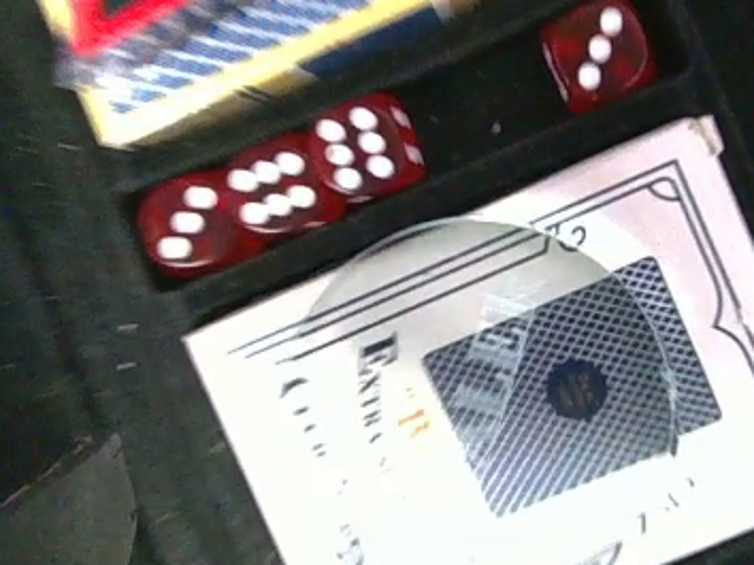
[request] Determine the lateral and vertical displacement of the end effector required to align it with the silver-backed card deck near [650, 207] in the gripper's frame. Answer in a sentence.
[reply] The gripper is lined up with the silver-backed card deck near [650, 207] once it moves 2.4 centimeters right and 1.4 centimeters up.
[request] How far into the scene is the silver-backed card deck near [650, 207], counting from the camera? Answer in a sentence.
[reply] The silver-backed card deck near [650, 207] sits 13.0 centimeters from the camera.
